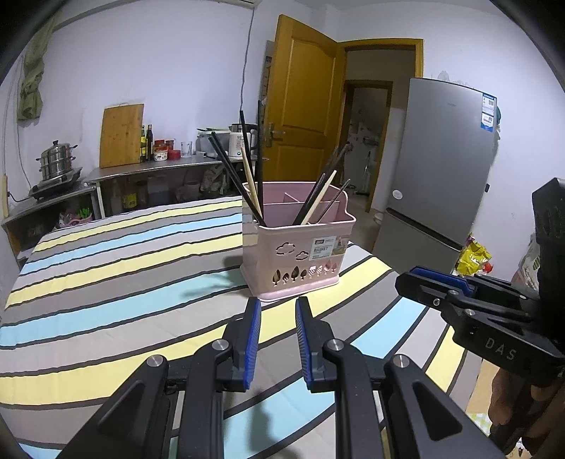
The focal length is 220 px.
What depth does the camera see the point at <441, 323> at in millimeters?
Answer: Approx. 264mm.
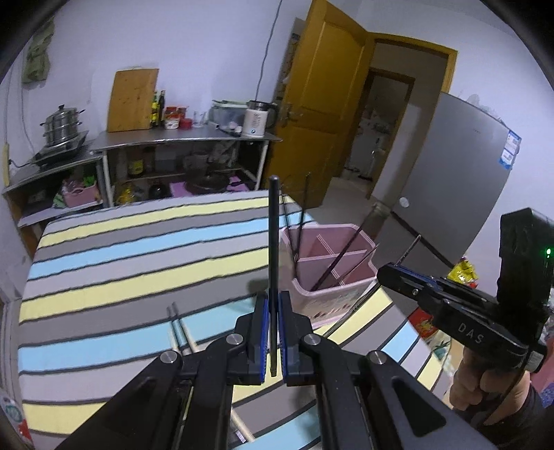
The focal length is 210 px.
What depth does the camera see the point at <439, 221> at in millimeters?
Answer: Approx. 832mm.
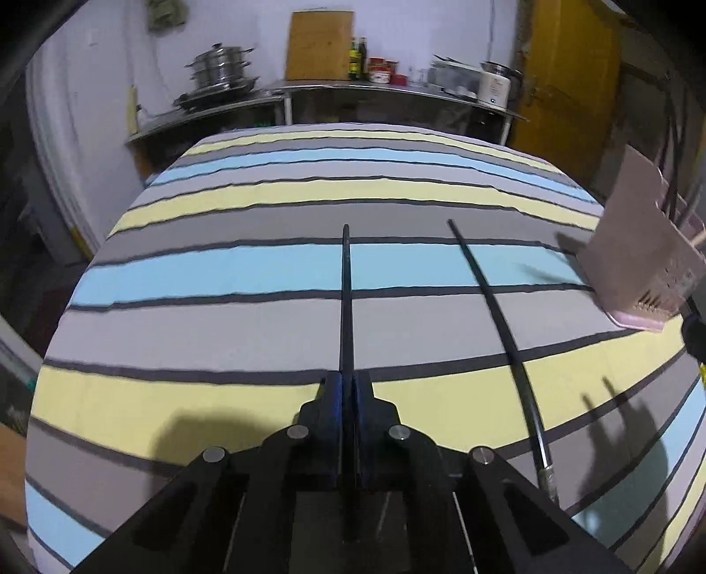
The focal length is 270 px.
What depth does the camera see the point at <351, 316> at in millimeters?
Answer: Approx. 149mm.
